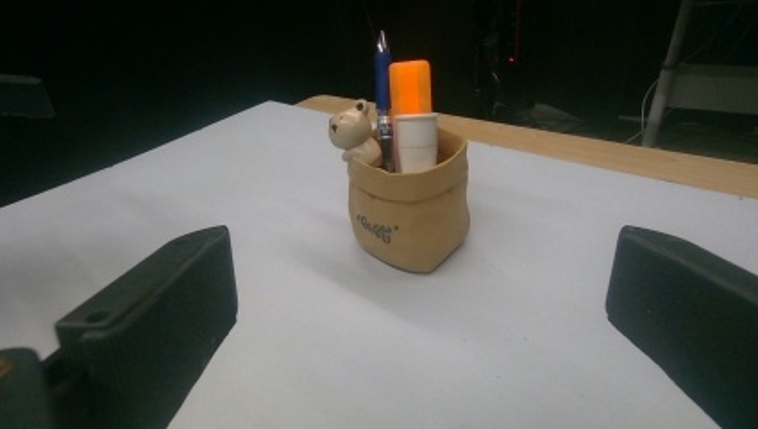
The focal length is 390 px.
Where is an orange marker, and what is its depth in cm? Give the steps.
Position in the image: (408, 86)
Opposite edges: (390, 87), (431, 87)
Size in the image = 431 - 390 = 41 px
Real size ≈ 2.6 cm
Distance = focal length * real size / size in the image = 390 * 2.6 / 41 = 24.7 cm
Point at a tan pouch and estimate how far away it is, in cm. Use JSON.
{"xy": [408, 213], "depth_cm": 23.1}
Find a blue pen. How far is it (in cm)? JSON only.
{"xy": [385, 81], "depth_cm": 26.0}
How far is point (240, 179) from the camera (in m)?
0.412
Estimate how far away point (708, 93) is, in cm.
131.5
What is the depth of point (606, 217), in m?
0.283
